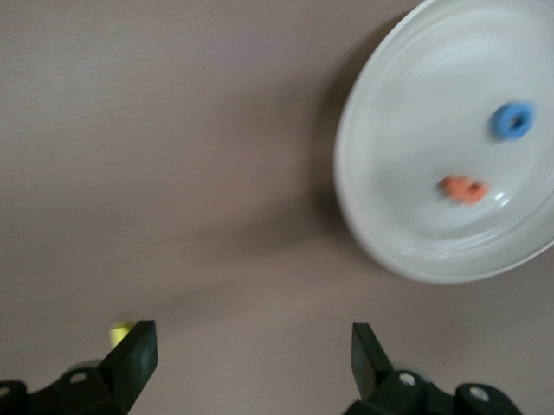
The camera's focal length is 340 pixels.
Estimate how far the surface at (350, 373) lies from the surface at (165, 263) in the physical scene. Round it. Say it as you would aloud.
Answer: Twenty centimetres.
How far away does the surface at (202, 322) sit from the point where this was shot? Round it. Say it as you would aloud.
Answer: Twenty-seven centimetres.
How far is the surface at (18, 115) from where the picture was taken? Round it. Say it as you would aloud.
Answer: Twenty-one centimetres.
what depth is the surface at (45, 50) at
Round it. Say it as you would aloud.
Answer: Nineteen centimetres.
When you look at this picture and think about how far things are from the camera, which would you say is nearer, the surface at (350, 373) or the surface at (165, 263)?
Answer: The surface at (165, 263).
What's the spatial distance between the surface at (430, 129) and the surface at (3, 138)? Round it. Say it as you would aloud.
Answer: Twenty-eight centimetres.
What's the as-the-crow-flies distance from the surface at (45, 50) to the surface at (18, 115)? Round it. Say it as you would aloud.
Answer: Four centimetres.
